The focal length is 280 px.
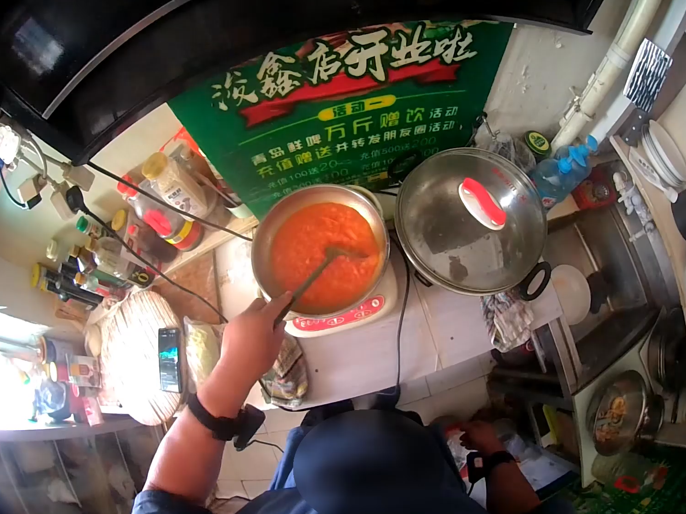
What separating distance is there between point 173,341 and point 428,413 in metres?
1.283

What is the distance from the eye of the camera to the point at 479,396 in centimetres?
118.9

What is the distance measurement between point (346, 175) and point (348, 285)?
271 mm

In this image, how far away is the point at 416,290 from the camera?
668mm

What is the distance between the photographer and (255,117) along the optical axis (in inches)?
16.41

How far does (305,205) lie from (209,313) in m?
0.376

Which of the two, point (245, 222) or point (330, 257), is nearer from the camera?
point (330, 257)

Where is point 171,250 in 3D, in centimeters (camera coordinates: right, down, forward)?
(-51.1, -2.1, 73.0)

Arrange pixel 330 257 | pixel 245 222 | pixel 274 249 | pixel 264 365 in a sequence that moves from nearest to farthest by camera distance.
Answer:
1. pixel 264 365
2. pixel 330 257
3. pixel 274 249
4. pixel 245 222

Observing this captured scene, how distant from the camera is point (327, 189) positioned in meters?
0.631

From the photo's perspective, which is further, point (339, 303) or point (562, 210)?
point (562, 210)

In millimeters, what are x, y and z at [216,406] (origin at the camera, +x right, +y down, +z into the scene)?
(-164, 187, 296)

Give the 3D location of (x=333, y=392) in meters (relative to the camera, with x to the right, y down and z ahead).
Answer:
(-0.027, 0.326, 0.625)

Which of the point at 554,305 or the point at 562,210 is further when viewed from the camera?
the point at 562,210

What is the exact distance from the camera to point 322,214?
2.132 ft

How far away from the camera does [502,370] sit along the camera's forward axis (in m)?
1.109

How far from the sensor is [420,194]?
1.915 feet

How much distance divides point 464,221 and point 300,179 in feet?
1.287

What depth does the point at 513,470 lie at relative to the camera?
347mm

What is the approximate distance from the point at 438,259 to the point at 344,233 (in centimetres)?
28.0

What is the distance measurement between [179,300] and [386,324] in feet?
1.965

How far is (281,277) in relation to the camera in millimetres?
616

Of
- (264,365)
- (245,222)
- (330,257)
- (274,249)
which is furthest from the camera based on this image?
(245,222)
